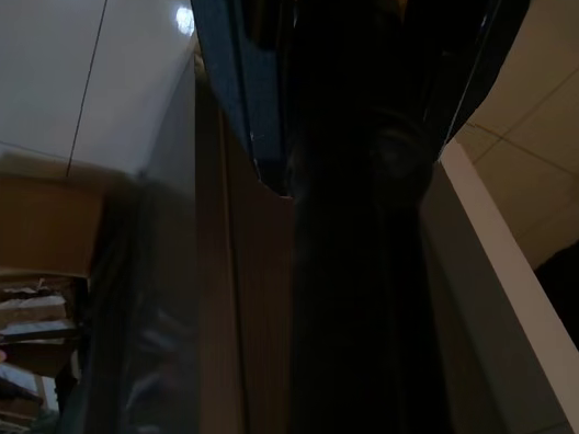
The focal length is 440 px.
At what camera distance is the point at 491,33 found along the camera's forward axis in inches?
2.49

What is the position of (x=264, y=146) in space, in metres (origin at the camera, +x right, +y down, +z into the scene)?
(-0.004, -0.012, 0.074)

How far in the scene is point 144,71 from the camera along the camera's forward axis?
887 mm

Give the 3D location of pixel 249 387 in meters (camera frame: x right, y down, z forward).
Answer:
(-0.045, 0.190, 0.476)

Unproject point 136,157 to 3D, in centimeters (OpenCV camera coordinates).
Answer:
(-35.9, -14.0, 103.4)

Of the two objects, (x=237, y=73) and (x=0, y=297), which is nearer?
(x=237, y=73)

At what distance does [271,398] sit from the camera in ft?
1.57

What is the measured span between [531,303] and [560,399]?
0.18 meters

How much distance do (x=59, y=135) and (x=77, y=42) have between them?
0.738ft

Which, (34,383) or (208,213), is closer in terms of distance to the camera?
(208,213)

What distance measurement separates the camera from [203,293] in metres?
0.53

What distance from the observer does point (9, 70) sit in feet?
2.84

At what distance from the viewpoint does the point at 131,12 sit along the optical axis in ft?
2.68

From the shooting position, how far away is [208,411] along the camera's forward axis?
1.443 feet

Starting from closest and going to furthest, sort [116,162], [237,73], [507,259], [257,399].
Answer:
[237,73], [257,399], [507,259], [116,162]

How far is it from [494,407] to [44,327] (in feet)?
3.03

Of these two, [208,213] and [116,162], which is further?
[116,162]

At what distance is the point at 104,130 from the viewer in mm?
972

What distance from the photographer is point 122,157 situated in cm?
103.0

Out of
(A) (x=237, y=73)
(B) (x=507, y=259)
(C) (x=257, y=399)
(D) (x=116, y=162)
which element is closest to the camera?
(A) (x=237, y=73)

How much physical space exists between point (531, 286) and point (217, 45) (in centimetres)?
86.6

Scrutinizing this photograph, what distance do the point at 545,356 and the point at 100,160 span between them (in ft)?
3.24
